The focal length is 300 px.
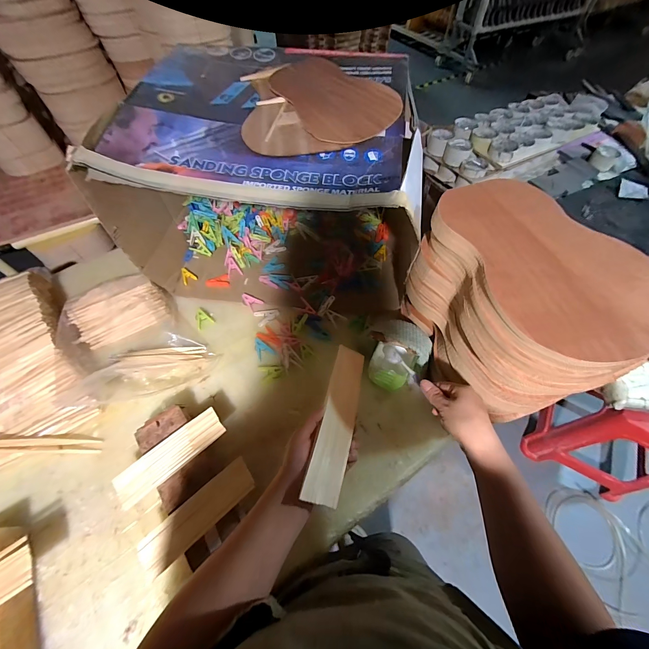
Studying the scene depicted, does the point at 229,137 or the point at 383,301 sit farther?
the point at 383,301

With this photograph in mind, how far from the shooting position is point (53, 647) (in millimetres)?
419

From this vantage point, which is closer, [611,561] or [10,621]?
[10,621]

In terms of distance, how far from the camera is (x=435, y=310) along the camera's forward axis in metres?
0.529

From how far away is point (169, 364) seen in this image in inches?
24.47

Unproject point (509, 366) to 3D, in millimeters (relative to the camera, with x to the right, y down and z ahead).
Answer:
(233, 53, 378)

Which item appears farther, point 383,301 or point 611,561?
point 611,561

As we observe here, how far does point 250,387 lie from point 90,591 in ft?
1.224

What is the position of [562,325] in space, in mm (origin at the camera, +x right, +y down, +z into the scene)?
(283, 1, 357)

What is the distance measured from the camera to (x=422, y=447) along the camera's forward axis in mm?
556

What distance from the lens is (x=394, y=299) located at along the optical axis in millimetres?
704

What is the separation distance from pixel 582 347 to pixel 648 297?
14.0 centimetres

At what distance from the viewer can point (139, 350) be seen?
0.626 metres

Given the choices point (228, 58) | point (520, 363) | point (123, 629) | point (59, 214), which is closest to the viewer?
point (520, 363)

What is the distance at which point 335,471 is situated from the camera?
0.384 metres

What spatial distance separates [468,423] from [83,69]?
1306 mm

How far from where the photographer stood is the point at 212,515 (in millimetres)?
444

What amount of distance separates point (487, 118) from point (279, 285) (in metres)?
0.994

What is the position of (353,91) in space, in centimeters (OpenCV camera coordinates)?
(5.5, -43.9, 56.4)

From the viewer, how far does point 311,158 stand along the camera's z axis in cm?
51.3

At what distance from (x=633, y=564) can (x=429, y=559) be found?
718 millimetres

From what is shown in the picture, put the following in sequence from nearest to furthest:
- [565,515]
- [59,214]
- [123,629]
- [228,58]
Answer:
[123,629] → [228,58] → [59,214] → [565,515]

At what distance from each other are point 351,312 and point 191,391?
382 mm
